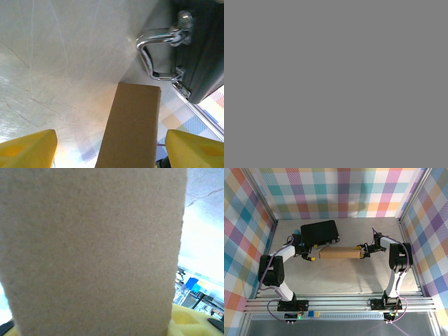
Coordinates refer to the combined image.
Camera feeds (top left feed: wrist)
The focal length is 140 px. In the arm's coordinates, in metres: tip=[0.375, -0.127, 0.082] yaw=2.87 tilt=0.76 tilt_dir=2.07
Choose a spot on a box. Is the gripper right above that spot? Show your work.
Box: at (134, 122)
Where the gripper would land: (72, 76)
Gap right in the picture ≈ 0.033 m
Gap up in the picture ≈ -0.039 m
Picture right, in the arm's axes = (cos(yaw), sin(yaw)) = (cos(2.87), sin(2.87)) = (-0.963, 0.268)
Picture up, in the arm's axes = (-sin(yaw), cos(yaw)) = (-0.268, -0.963)
Move = gap right · picture right + gap up · picture up = 0.033 · (-0.963, 0.268) + (-0.039) · (-0.268, -0.963) = (-0.021, 0.046) m
Target = tip + move = (0.375, -0.127) + (-0.021, 0.046) = (0.354, -0.081) m
Distance to move = √((-0.021)² + 0.046²) = 0.051 m
Lined up (within 0.02 m)? 0.051 ≥ 0.02, so no
